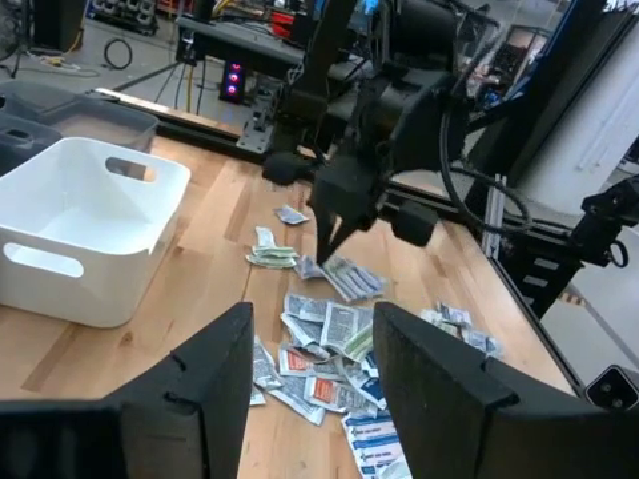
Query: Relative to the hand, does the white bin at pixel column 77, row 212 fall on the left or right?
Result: Left, as far as I can tell.
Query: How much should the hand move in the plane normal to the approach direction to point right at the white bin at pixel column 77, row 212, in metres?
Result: Move 0.214 m left and 0.064 m down.
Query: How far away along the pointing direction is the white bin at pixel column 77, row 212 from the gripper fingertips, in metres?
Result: 0.330 m in the pointing direction.
